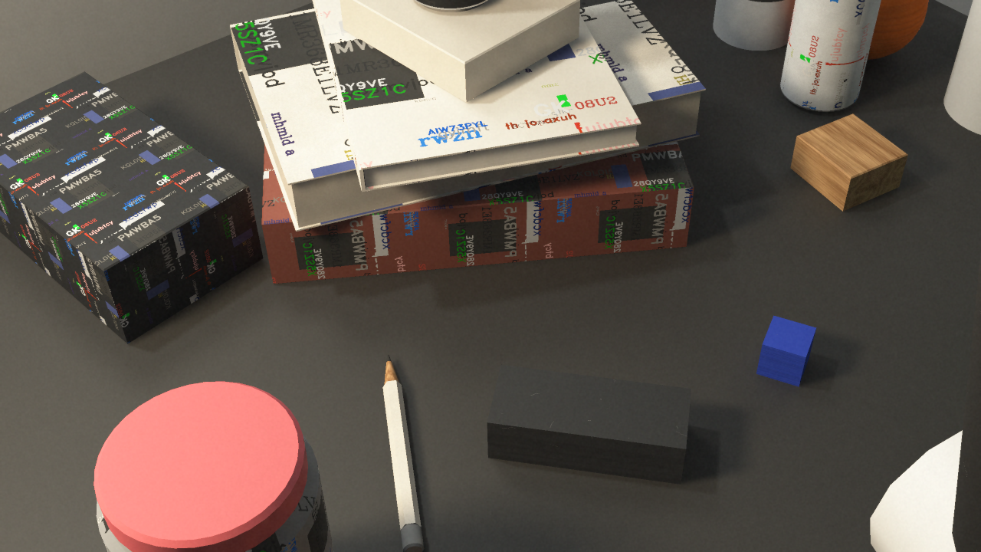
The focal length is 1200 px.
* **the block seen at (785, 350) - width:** 2.4 centimetres
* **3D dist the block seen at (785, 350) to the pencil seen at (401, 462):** 20.8 centimetres
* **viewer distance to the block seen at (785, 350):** 62.9 centimetres
